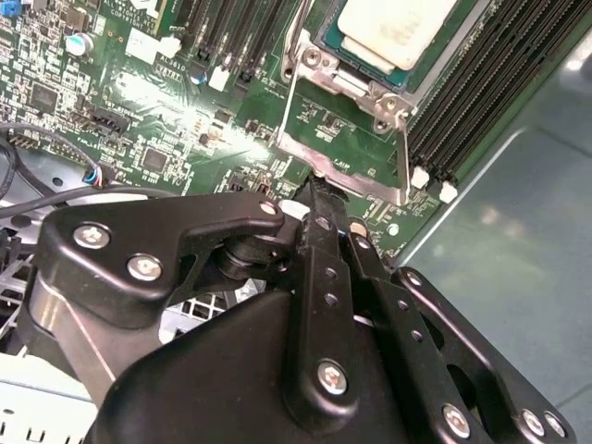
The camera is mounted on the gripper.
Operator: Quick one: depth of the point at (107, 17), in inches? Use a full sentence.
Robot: From where the picture was taken, the point at (107, 17) is about 6.4 in away.
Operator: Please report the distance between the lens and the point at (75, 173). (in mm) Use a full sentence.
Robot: From where the picture was taken, the point at (75, 173) is about 211 mm away.
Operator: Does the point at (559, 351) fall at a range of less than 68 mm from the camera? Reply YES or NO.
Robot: NO.
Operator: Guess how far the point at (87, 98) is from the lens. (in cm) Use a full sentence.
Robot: Along the camera's viewing axis, the point at (87, 98) is 18.1 cm out.
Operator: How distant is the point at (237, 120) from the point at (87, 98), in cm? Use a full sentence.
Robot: The point at (87, 98) and the point at (237, 120) sit about 7.4 cm from each other.
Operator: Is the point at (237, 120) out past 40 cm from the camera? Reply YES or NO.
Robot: NO.
